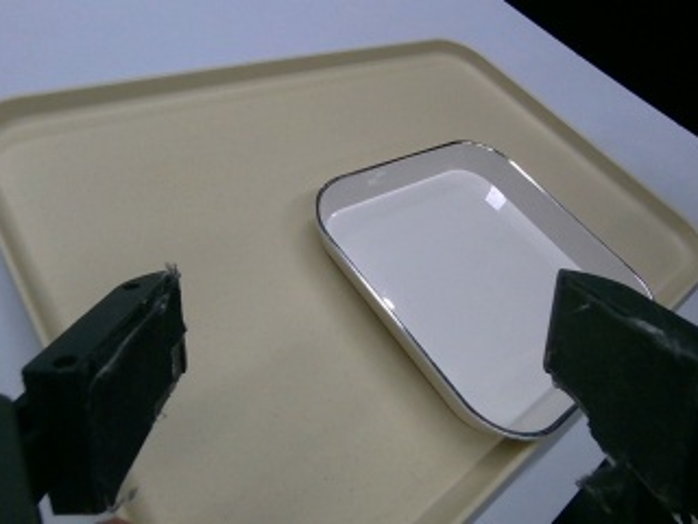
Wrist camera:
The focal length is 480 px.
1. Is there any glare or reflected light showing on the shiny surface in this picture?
Yes, there is.
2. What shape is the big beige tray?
Rectangular with rounded corners.
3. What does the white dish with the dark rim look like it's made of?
It looks like enamel-coated metal or glazed ceramic.
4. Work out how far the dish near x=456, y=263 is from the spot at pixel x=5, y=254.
21.1 cm
